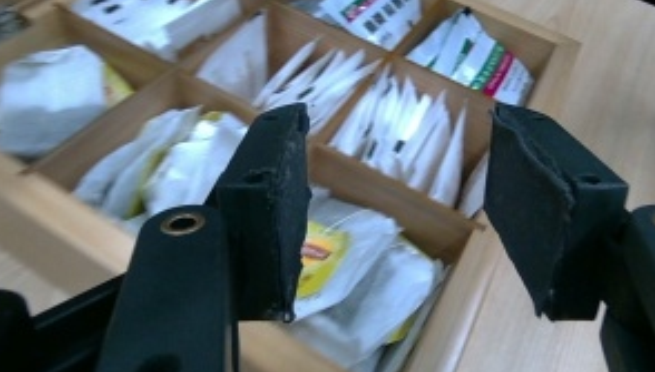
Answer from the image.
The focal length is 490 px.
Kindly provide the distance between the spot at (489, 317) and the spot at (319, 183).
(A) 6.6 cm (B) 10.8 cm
B
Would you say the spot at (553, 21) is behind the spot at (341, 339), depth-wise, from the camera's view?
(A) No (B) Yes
B
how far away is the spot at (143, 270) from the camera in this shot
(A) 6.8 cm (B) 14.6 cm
A
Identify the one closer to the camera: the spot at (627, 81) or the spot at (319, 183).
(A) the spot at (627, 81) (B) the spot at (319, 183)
B
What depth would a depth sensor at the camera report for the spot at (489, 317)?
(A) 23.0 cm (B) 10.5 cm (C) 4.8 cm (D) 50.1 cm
A
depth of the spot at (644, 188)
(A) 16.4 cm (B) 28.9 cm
B
